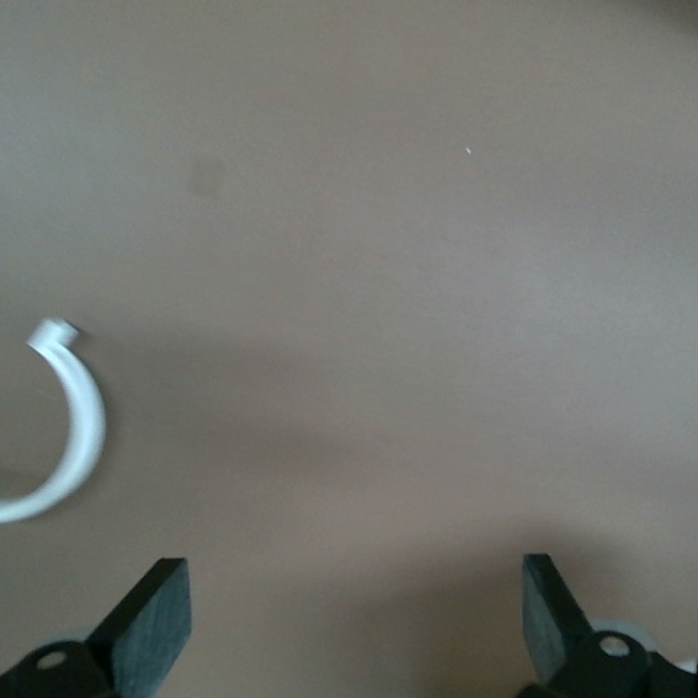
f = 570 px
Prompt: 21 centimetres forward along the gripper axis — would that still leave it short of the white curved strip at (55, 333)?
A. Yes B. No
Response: A

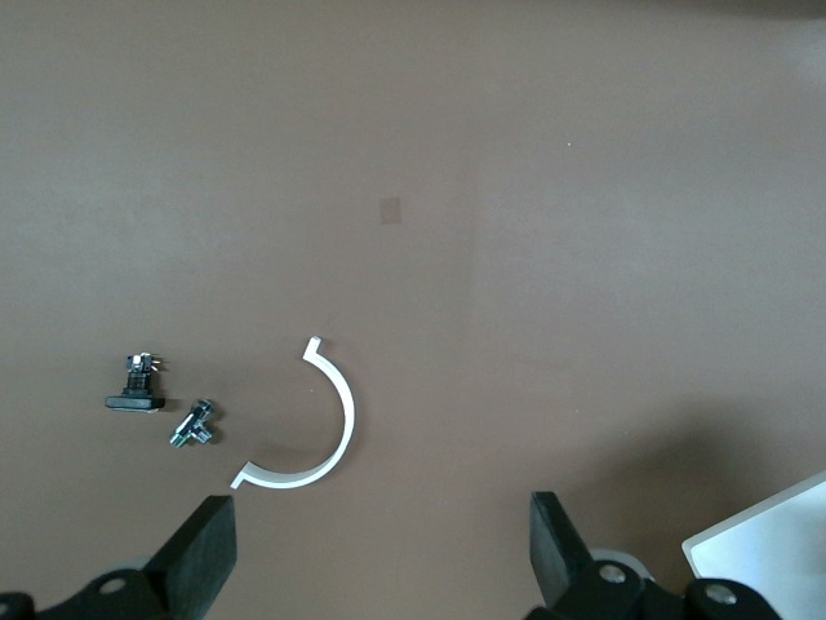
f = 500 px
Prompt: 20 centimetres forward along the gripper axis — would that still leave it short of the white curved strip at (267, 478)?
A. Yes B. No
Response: A

